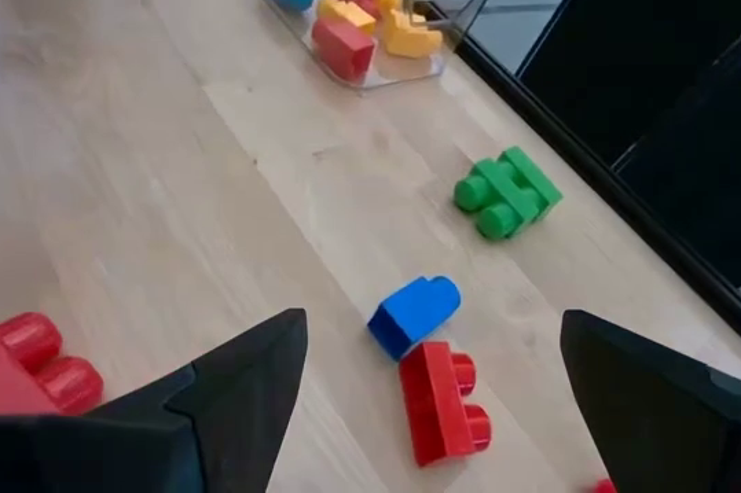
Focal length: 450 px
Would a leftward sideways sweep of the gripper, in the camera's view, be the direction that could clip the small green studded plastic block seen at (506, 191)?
No
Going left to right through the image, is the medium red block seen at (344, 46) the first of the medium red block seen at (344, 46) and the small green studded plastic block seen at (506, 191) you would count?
Yes
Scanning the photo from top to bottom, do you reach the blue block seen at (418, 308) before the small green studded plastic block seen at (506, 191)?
No
